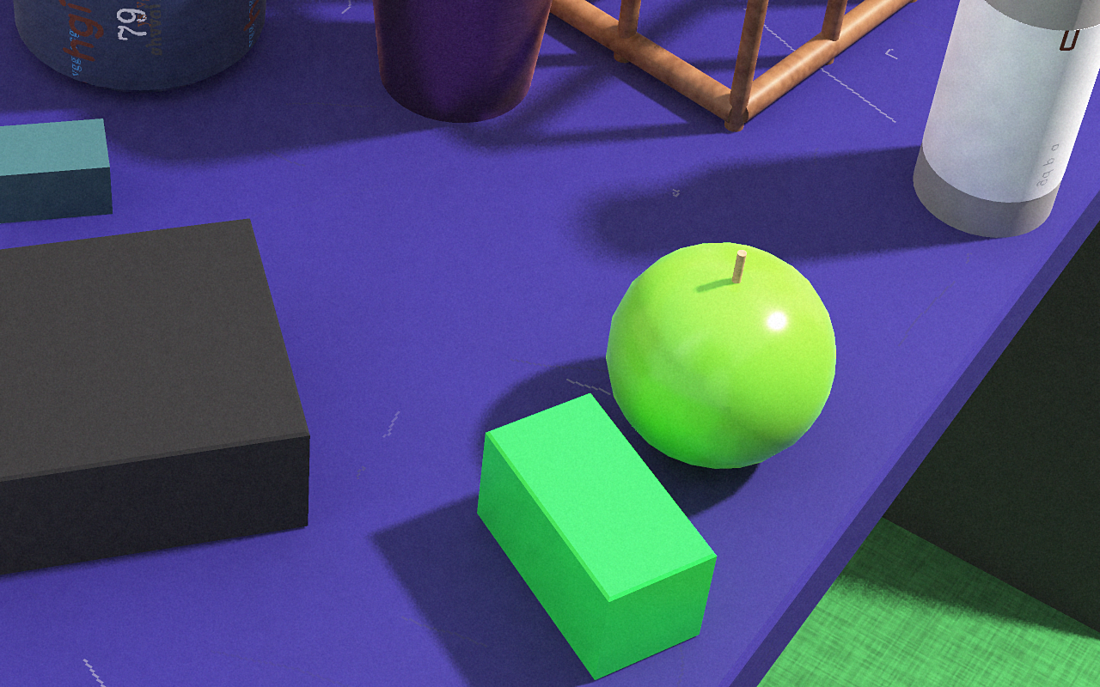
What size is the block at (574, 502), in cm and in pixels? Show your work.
Real size ≈ 7.1 cm
Edges: (516, 420), (674, 644)
Size in pixels = √((674 − 516)² + (644 − 420)²) = 274 px
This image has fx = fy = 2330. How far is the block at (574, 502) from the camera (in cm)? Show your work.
Distance = focal length × real size ÷ size in pixels = 2330 × 7.1 ÷ 274 = 60.4 cm
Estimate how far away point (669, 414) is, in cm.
61.3
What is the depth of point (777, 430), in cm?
61.6
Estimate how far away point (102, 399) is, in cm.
59.2
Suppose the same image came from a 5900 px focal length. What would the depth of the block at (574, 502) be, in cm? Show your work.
Distance = focal length × real size ÷ size in pixels = 5900 × 7.1 ÷ 274 = 152.9 cm
